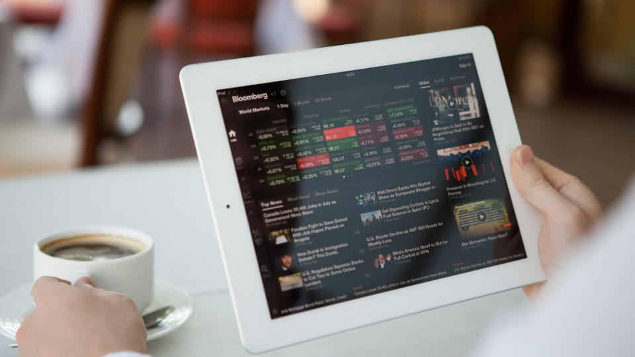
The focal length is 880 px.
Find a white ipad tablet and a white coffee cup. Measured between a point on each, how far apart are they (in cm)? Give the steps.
White ipad tablet: pixel (360, 180), depth: about 60.9 cm
White coffee cup: pixel (103, 270), depth: about 59.5 cm
Offset across the image: about 18.5 cm
Depth offset = 60.9 - 59.5 = 1.4 cm
Straight-line distance = sqrt(offset across the image^2 + depth offset^2) = sqrt(18.5^2 + 1.4^2) = 18.6 cm
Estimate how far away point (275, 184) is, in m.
0.589
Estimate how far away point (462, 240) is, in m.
0.628
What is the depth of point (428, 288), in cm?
61.3
